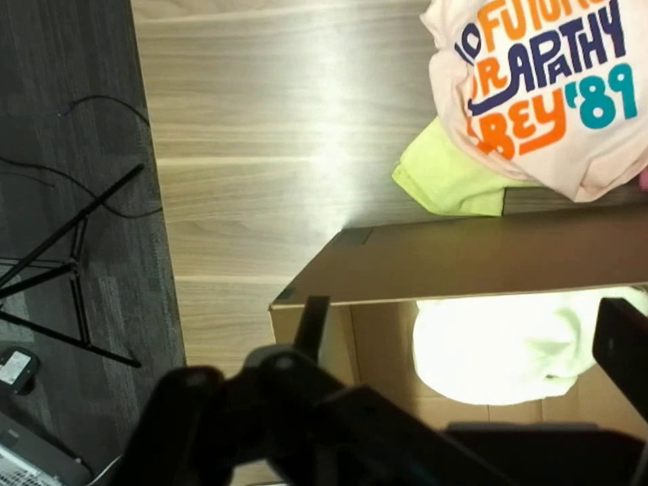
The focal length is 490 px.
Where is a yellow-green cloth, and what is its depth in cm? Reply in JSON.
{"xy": [448, 183], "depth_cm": 59.5}
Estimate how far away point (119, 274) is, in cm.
158.5
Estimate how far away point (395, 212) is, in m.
0.631
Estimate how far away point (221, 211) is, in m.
0.668
